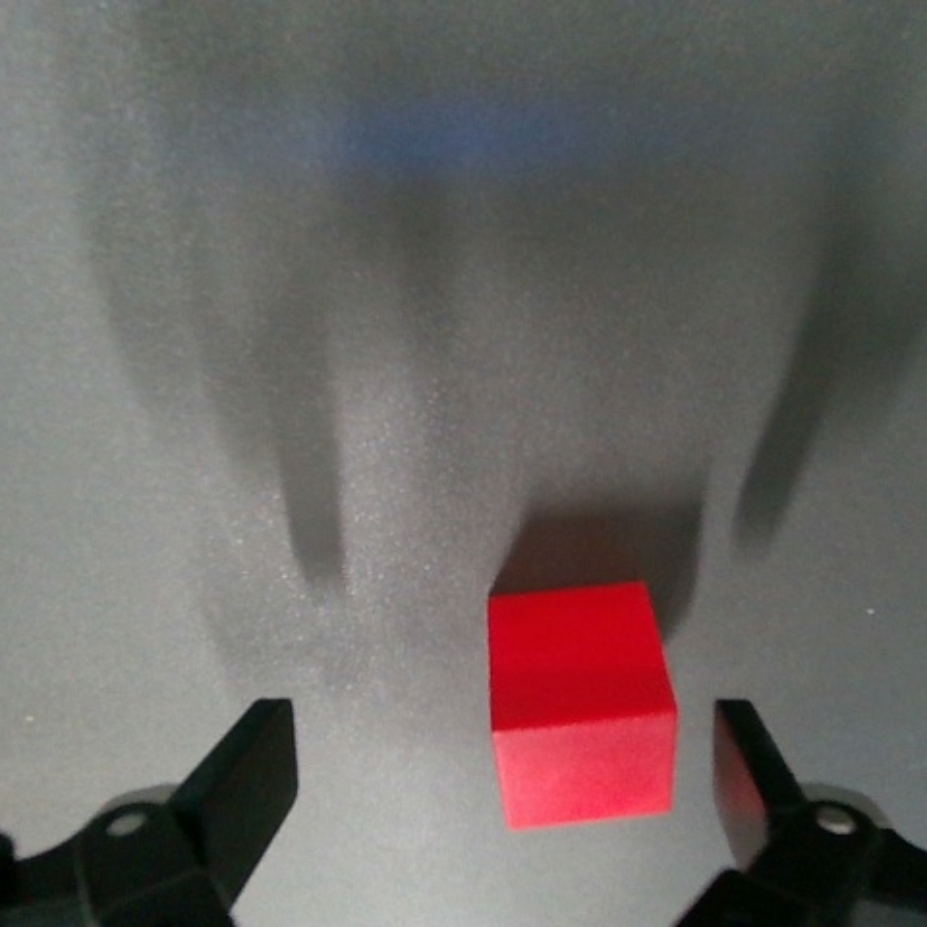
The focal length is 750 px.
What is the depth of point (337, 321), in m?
0.123
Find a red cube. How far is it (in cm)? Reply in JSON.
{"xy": [582, 696], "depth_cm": 13.8}
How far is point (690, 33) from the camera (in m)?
0.102
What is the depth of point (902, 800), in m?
0.223
